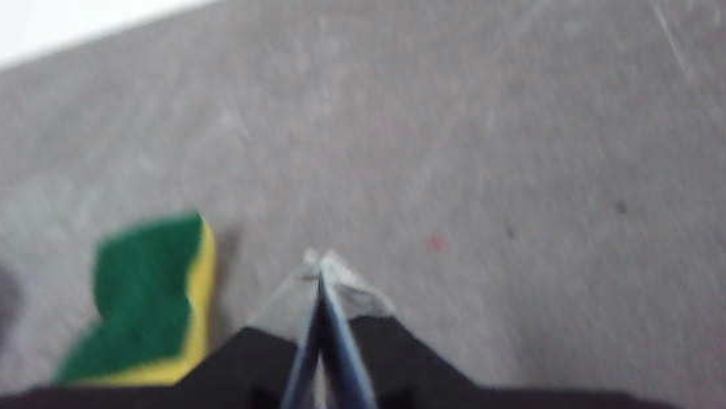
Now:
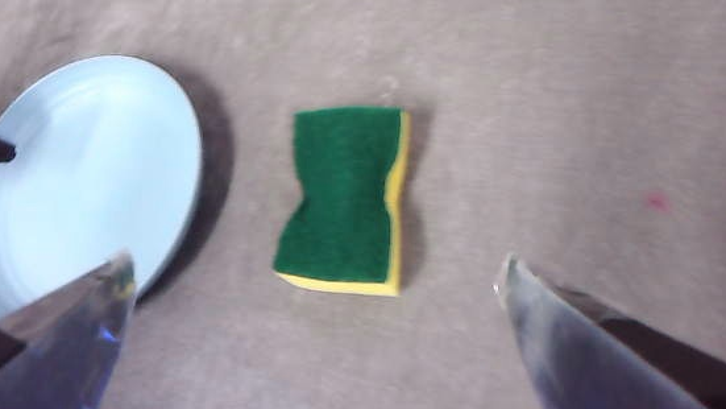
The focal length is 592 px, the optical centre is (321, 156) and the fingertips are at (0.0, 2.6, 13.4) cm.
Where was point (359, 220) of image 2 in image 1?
[154, 309]
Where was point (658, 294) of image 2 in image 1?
[454, 313]
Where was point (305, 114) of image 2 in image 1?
[106, 242]
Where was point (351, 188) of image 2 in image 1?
[148, 285]
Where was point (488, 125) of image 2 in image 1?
[288, 230]
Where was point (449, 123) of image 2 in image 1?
[254, 238]
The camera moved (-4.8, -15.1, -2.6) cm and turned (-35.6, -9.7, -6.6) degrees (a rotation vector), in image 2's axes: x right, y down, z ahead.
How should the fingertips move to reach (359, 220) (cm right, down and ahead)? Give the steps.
In image 1: (154, 309)
Lens distortion: small
Corrected for the turn = (154, 309) rotated by (35.6, 9.7, 6.6) degrees = (262, -87)
Disparity in y = -87 - 220 = -307 px
Pixels from centre = -87 - 156 = -243 px
Depth = (focal length × move down - pixels from centre × move ahead) / disparity = (592 × (-15.1) - (-243) × (-2.6)) / (-307) = (-8939.2 - 631.8) / (-307) = -9571 / (-307) = 31.2 cm
Right of the camera = (x - centre x) × depth / focal length = (359 - 321) × 31.2 / 592 = 2.0 cm
Down from the camera = (y - centre y) × depth / focal length = (220 - 156) × 31.2 / 592 = 3.4 cm
From the fingertips = (right, down, depth) - fingertips = (2.0, 3.4, 31.2) - (0.0, 2.6, 13.4) = (2.0, 0.8, 17.8) cm
Between the fingers? no
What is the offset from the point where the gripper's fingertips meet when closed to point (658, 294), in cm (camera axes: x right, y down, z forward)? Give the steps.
In image 1: (454, 313)
Lens distortion: small
Corrected for the turn = (454, 313) rotated by (35.6, 9.7, 6.6) degrees = (574, -47)
Disparity in y = -47 - 294 = -341 px
Pixels from centre = -47 - 156 = -203 px
Depth = (focal length × move down - pixels from centre × move ahead) / disparity = (592 × (-15.1) - (-203) × (-2.6)) / (-341) = (-8939.2 - 527.8) / (-341) = -9467 / (-341) = 27.8 cm
Right of the camera = (x - centre x) × depth / focal length = (658 - 321) × 27.8 / 592 = 15.8 cm
Down from the camera = (y - centre y) × depth / focal length = (294 - 156) × 27.8 / 592 = 6.5 cm
From the fingertips = (right, down, depth) - fingertips = (15.8, 6.5, 27.8) - (0.0, 2.6, 13.4) = (15.8, 3.9, 14.4) cm
Between the fingers? no
